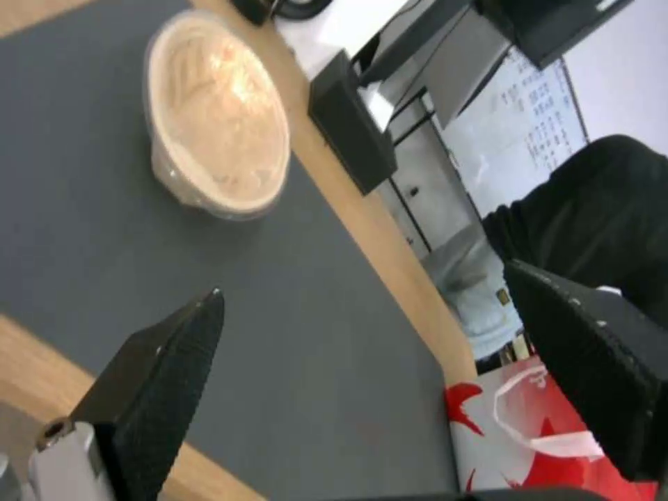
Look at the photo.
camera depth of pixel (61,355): 18.9 cm
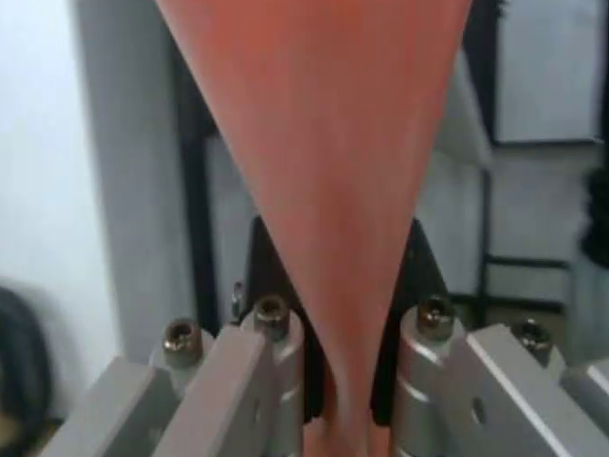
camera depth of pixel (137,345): 74.6 cm
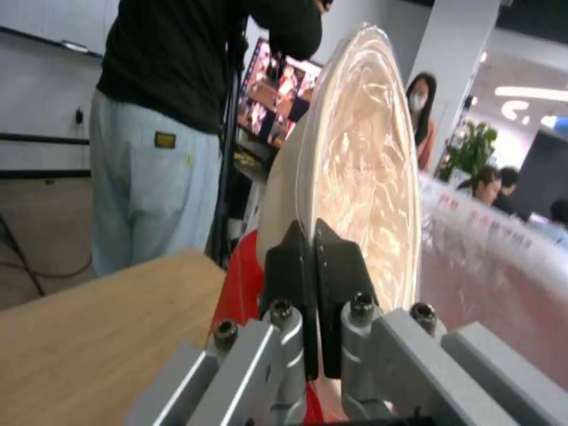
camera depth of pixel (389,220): 22.5 cm
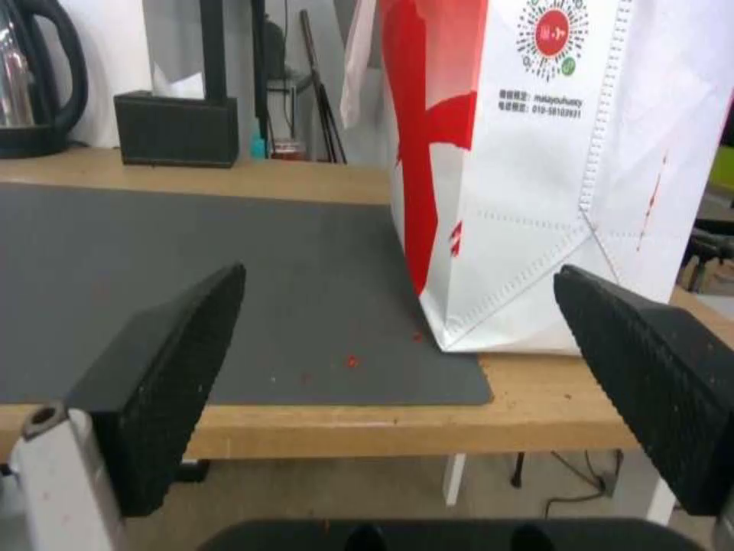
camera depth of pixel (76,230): 44.6 cm
